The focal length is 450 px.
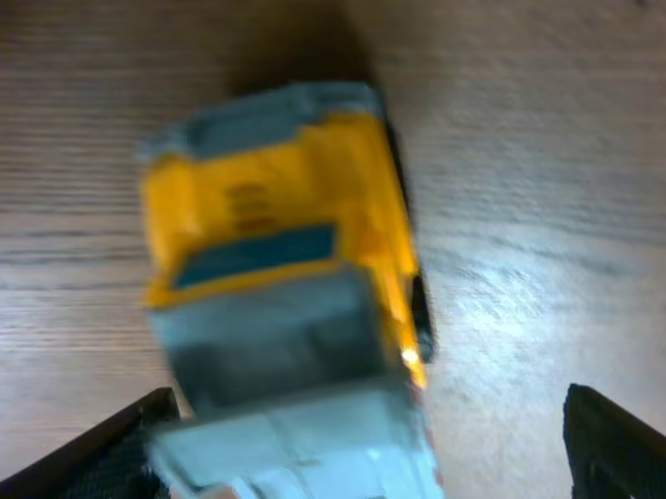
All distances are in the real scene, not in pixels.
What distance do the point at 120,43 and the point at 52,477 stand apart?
10.1 cm

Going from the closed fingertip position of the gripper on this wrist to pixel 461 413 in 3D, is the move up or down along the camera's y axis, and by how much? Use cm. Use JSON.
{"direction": "down", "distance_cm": 3.5}

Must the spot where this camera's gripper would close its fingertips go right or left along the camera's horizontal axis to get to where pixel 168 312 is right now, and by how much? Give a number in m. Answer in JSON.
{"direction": "left", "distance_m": 0.034}

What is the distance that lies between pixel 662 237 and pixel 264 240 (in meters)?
0.14

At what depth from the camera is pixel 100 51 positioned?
0.389 ft

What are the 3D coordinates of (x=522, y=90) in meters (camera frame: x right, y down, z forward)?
(0.052, -0.044, 0.120)

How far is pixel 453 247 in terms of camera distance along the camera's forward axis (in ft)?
0.48

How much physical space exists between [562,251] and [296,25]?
109 millimetres

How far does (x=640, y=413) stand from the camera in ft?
0.61

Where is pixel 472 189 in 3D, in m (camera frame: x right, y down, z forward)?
(0.043, -0.018, 0.135)

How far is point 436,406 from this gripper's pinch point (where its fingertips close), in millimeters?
103

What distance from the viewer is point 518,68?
0.12m

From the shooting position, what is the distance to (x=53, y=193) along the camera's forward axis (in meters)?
0.14

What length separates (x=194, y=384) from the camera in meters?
0.08

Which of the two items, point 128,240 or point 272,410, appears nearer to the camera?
point 272,410

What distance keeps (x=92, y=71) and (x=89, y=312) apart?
0.272ft

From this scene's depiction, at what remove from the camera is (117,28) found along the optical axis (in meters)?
0.12

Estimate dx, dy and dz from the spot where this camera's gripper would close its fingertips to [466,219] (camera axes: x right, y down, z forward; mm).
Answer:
(37, -44, 46)

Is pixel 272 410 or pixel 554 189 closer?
pixel 272 410

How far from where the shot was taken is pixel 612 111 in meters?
0.12

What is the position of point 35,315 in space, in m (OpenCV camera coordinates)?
(-0.103, 0.023, 0.163)

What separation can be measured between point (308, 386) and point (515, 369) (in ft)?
0.41

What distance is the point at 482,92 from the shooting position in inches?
4.76

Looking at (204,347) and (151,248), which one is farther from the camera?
(151,248)

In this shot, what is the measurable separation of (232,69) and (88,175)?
0.05 m

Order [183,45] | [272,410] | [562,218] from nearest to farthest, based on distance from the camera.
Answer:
[272,410] → [183,45] → [562,218]

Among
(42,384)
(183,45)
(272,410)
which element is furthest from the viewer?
(42,384)
